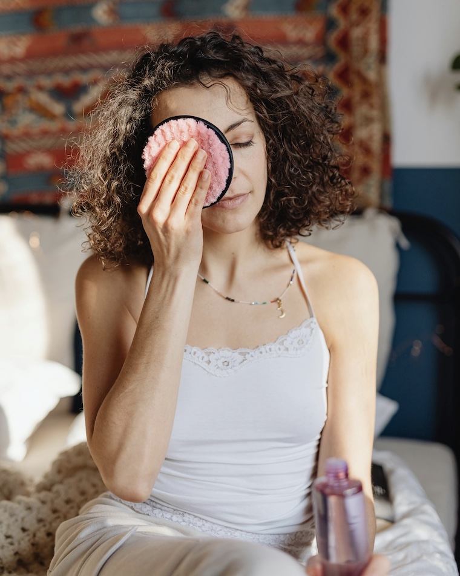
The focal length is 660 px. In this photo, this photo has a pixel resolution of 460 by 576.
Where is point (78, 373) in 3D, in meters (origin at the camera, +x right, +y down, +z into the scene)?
(-0.56, 0.32, 2.44)

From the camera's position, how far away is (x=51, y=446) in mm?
2045

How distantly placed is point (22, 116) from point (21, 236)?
49 cm

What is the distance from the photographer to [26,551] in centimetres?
138

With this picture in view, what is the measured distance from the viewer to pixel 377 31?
2.13m

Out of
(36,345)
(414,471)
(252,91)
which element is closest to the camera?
(252,91)

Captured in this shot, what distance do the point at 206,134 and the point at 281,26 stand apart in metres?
1.29

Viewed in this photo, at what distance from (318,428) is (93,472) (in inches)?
22.9

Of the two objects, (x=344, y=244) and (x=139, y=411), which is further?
(x=344, y=244)

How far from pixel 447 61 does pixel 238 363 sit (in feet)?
4.72

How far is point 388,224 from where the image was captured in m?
2.16

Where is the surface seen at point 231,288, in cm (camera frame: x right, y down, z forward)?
(0, 0, 140)

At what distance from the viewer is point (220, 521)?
127 centimetres

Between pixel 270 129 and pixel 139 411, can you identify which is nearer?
pixel 139 411

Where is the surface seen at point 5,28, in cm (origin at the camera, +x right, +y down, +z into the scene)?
(-85, -99, 250)

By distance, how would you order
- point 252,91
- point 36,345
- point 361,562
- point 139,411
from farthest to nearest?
point 36,345 → point 252,91 → point 139,411 → point 361,562

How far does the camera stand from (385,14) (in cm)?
211

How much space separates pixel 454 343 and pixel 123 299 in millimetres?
1360

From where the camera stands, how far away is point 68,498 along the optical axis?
1.48 meters

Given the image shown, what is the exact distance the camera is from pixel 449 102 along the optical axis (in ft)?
7.14

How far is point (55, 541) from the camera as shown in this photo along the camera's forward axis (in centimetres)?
129

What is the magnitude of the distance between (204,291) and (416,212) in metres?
1.18

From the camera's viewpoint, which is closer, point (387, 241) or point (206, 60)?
point (206, 60)
